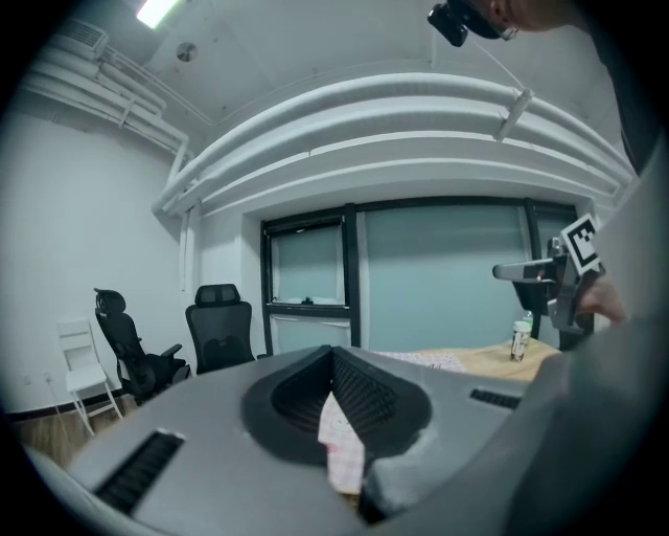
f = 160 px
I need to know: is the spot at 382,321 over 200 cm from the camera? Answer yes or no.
no
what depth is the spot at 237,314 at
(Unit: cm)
About 113.4 cm.
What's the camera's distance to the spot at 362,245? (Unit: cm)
Close to 132.9 cm.
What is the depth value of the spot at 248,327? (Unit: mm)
The depth is 1148 mm.
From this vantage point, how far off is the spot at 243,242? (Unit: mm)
I'd say 1306 mm.
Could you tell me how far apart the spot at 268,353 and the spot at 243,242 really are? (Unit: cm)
About 115.1 cm apart.
